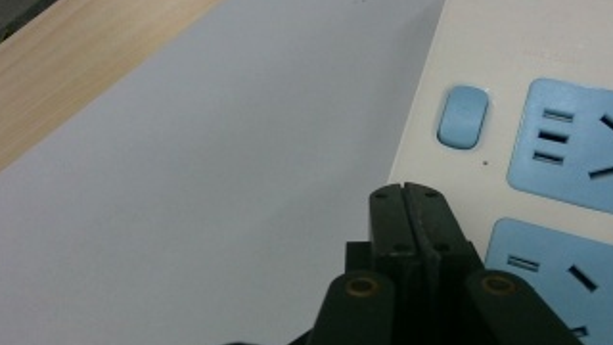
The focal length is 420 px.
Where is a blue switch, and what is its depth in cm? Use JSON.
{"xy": [466, 100], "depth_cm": 12.0}
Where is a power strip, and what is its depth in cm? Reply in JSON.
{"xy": [541, 133], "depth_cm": 11.5}
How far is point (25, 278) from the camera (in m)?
0.166
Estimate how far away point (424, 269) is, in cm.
7.6
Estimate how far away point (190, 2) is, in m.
0.222
